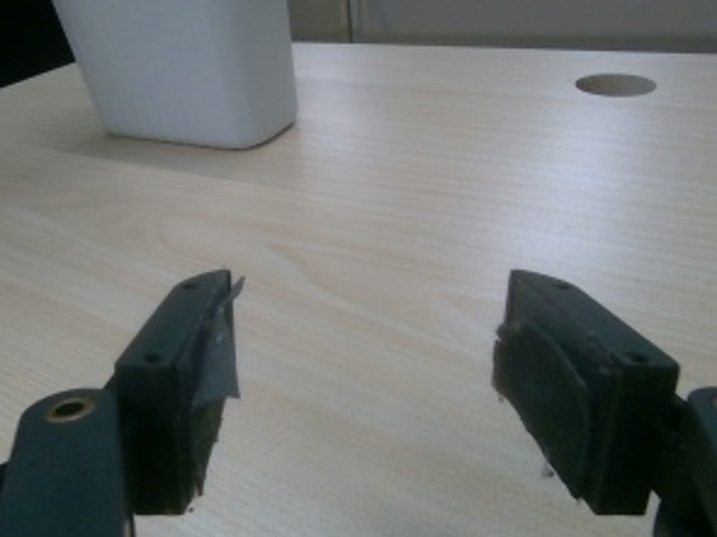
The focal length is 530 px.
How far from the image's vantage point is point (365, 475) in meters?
0.14

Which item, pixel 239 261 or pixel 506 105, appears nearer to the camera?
pixel 239 261

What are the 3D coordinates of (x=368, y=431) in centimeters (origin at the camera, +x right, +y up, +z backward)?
(0.3, -4.8, -15.6)

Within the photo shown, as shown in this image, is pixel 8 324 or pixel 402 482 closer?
pixel 402 482

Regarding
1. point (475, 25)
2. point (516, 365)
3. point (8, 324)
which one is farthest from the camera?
point (475, 25)

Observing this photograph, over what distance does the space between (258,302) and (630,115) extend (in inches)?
10.18

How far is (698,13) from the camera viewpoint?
50.95 inches

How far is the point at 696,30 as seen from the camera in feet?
4.32

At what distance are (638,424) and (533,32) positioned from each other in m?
1.59

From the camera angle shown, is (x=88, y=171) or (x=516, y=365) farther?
(x=88, y=171)

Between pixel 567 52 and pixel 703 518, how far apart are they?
44.9cm

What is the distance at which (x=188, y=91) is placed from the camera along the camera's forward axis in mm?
308

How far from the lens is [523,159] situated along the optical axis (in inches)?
11.48

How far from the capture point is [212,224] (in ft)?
0.84

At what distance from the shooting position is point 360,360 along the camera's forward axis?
0.18m

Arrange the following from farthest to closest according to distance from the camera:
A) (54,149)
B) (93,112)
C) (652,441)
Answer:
(93,112) > (54,149) > (652,441)

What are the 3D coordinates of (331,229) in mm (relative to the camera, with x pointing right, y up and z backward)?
(-13, 18, -246)

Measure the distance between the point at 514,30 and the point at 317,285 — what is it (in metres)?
1.48

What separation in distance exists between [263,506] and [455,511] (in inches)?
1.96

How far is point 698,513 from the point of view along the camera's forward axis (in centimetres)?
6.6

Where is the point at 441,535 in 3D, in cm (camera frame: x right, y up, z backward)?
(2.0, -6.6, -13.0)

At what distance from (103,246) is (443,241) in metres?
0.16

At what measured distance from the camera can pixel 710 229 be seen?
0.747 ft
